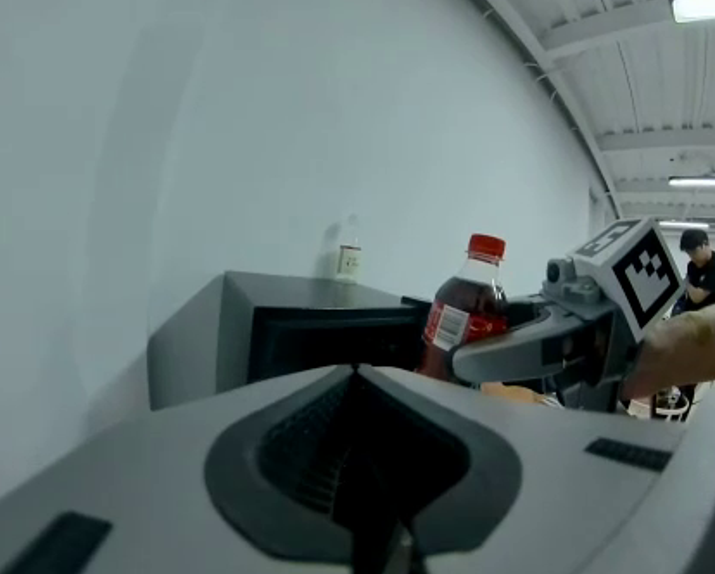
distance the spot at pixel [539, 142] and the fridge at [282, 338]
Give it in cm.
~226.8 centimetres.
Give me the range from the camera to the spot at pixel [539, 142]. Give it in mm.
~1590 millimetres.
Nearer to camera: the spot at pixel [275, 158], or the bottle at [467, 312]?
The bottle at [467, 312].
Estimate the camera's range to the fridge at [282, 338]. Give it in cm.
~38.2 centimetres.
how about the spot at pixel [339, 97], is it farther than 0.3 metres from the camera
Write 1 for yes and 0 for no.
1
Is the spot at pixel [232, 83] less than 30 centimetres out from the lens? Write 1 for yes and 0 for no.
0
